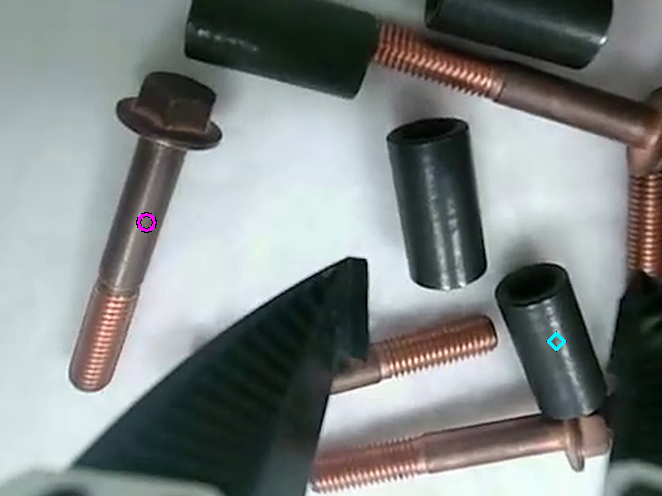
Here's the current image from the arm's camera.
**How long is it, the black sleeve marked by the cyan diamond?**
~3.8 cm

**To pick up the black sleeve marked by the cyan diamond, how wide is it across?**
~1.7 cm

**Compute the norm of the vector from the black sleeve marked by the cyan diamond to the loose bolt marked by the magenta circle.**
~9.4 cm

